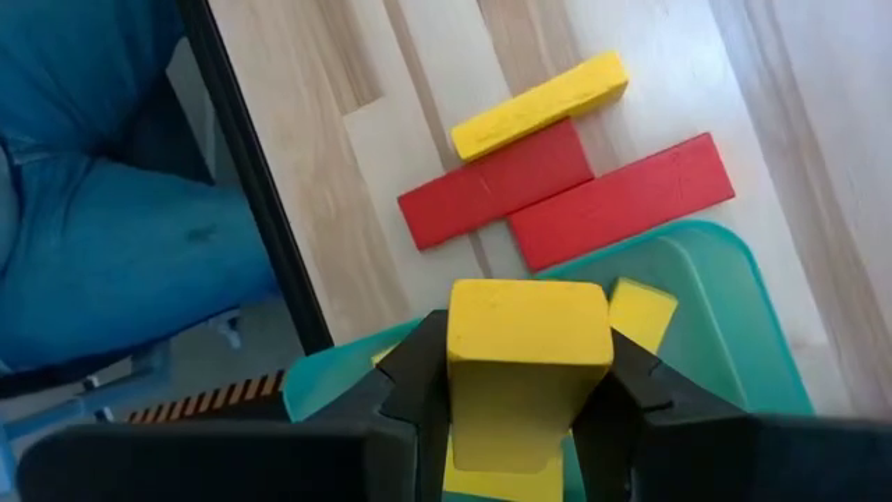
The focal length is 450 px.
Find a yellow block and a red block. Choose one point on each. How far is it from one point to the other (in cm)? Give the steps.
Yellow block: pixel (590, 85), depth: about 18.1 cm
Red block: pixel (673, 183), depth: about 18.6 cm
Difference across the image: about 5.3 cm
Depth difference = 18.6 - 18.1 = 0.5 cm
Distance = sqrt(difference across the image^2 + depth difference^2) = sqrt(5.3^2 + 0.5^2) = 5.3 cm
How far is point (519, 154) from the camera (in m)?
0.202
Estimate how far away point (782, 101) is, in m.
0.183
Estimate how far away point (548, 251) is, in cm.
20.5
